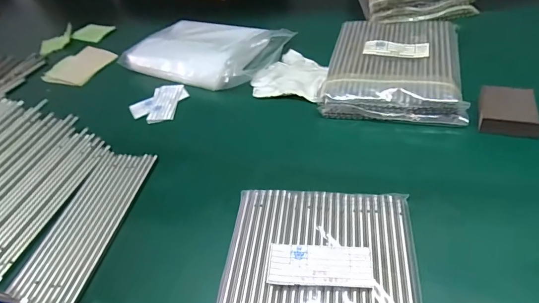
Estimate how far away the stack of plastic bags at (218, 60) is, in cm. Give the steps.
Edge pixels: (118, 62), (295, 33)
Actual span: about 34.1 cm
Span in the image = sqrt((295 - 118)^2 + (62 - 33)^2) = 179 px
Focal length: about 380 px
Depth = focal length * actual span / span in the image = 380 * 34.1 / 179 = 72.4 cm
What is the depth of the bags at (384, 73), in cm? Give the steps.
Edge pixels: (318, 104), (469, 104)
Actual span: about 23.6 cm
Span in the image = 469 - 318 = 151 px
Depth = focal length * actual span / span in the image = 380 * 23.6 / 151 = 59.4 cm
